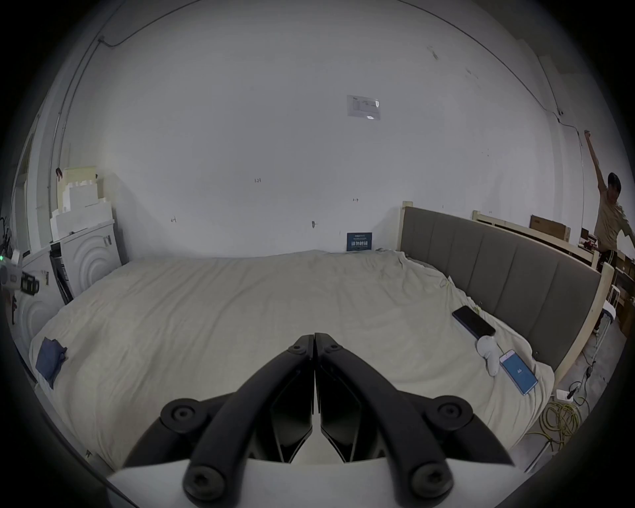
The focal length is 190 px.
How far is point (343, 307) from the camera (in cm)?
61.9
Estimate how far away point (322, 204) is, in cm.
114.1
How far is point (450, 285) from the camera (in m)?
0.65
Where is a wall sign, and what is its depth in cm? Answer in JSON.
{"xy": [356, 240], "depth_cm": 123.8}
